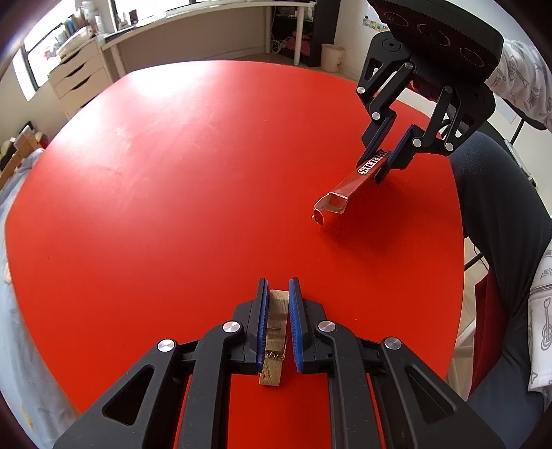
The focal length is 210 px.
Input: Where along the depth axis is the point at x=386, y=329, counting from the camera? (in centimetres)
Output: 11.8 centimetres
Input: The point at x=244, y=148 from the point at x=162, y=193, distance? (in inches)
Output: 3.3 inches
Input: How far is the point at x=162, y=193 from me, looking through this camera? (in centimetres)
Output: 16.1 centimetres
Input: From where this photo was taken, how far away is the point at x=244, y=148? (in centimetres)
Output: 18.5 centimetres
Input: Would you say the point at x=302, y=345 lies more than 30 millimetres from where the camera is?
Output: Yes
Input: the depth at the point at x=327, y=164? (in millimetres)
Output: 179 millimetres
